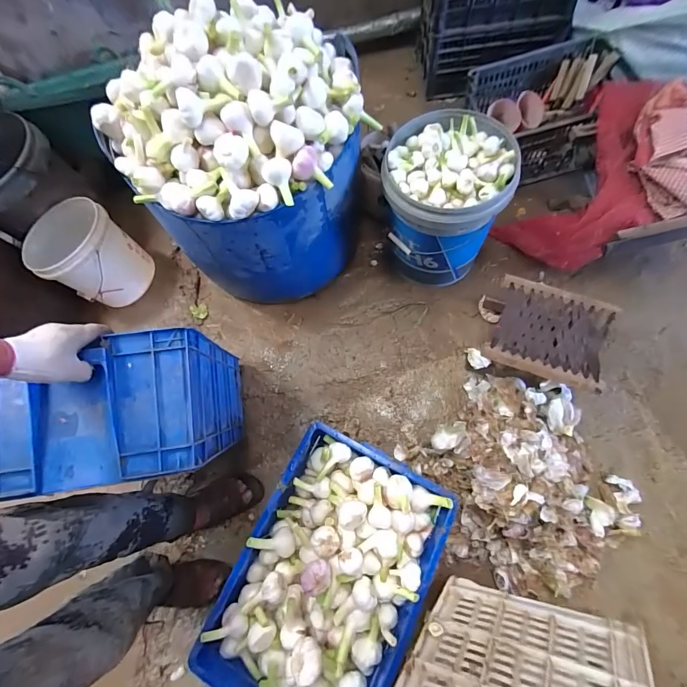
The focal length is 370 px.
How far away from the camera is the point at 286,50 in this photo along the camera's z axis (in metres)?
0.74

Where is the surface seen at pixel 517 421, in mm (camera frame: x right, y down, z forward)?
(433, 194, 911)

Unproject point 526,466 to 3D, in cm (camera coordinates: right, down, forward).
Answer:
(38.8, 26.2, 77.6)

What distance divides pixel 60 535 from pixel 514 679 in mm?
652

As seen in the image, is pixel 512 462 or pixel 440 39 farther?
pixel 440 39

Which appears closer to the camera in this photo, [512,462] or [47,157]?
[512,462]

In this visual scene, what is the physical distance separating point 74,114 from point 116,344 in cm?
98.6

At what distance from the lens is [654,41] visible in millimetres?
1074

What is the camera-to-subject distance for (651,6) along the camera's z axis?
3.554 feet

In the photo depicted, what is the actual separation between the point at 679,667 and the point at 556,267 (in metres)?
1.02

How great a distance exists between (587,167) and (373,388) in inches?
32.82

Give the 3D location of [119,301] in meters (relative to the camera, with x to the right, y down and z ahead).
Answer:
(-0.705, -0.133, 1.151)

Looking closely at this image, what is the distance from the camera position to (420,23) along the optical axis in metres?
1.46

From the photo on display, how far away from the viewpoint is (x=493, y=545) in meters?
0.86

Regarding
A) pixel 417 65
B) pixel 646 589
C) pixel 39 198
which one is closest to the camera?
pixel 646 589

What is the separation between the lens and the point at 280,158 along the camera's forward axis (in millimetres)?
731

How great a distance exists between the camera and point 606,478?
0.94 metres

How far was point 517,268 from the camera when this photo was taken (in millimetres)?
1119

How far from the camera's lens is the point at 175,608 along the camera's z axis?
0.89 metres

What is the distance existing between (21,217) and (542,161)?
1.57 metres

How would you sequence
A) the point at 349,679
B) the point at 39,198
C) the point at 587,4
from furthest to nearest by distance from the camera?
1. the point at 587,4
2. the point at 39,198
3. the point at 349,679

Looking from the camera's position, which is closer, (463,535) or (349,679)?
(349,679)

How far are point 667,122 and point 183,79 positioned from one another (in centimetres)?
107.9
